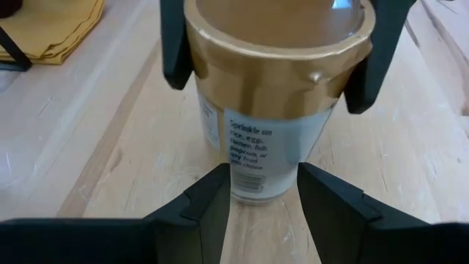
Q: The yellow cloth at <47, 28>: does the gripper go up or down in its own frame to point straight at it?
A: up
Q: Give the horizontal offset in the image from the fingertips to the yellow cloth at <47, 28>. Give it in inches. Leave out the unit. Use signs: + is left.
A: +8.3
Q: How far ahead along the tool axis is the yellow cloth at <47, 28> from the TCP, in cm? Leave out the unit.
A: 17.4
